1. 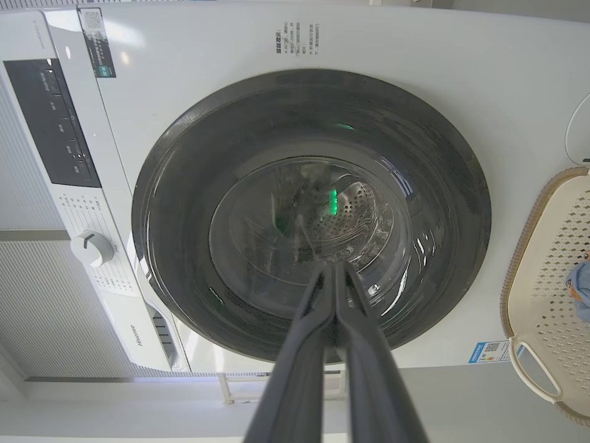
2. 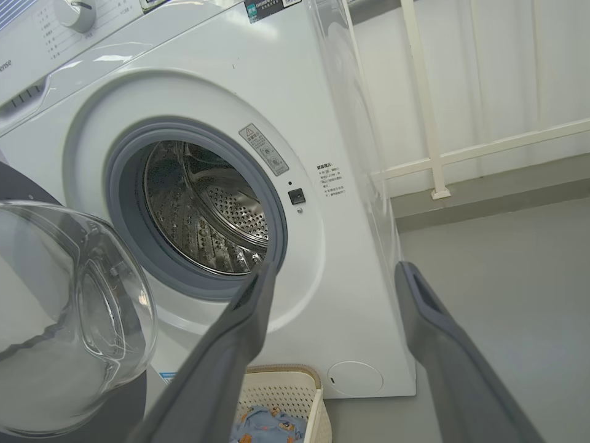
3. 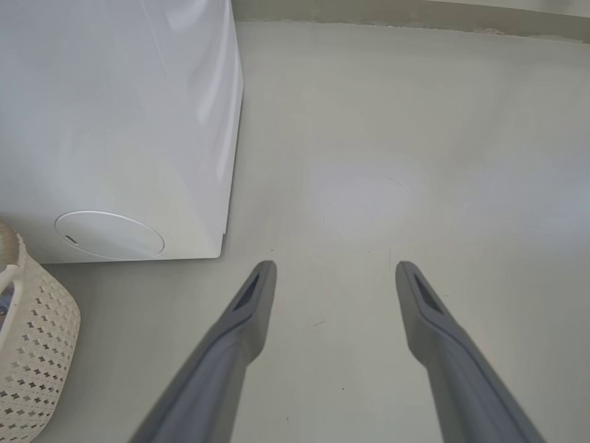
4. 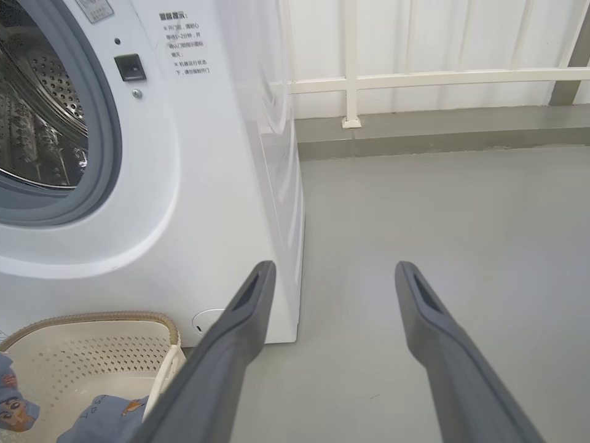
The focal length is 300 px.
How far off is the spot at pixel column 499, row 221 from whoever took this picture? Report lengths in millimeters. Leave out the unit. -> 714
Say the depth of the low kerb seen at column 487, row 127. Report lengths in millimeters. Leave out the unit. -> 997
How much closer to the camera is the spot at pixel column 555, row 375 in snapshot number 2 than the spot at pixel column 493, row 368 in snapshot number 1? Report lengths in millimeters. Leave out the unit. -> 202
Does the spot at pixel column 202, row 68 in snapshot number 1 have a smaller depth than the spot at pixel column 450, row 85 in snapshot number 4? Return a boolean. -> true
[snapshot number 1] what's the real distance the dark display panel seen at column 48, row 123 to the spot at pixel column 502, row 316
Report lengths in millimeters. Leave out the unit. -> 674
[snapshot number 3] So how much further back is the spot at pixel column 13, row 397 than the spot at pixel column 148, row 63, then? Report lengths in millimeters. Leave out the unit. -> 59
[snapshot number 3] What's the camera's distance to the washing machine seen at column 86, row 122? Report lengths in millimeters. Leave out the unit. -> 219
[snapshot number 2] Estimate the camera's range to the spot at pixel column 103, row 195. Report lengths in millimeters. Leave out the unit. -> 535
